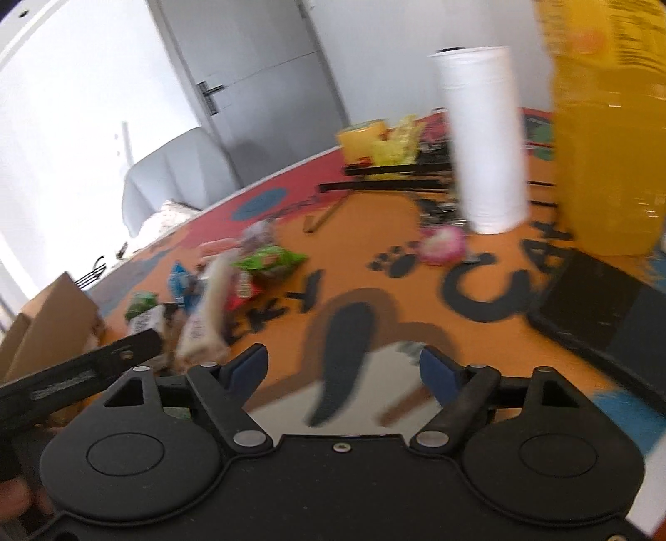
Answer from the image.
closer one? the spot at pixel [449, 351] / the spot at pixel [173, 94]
Depth-wise, of the spot at pixel [449, 351] and the spot at pixel [173, 94], the nearer is the spot at pixel [449, 351].

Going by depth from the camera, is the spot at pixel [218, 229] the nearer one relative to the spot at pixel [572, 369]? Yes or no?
no

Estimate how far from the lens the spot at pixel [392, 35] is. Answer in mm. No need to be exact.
The distance between the lens and the spot at pixel [392, 35] is 846 mm.

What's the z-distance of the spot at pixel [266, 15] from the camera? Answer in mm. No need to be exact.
From the viewpoint of this photo, the spot at pixel [266, 15] is 1377 mm away.

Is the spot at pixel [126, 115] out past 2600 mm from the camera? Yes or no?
no

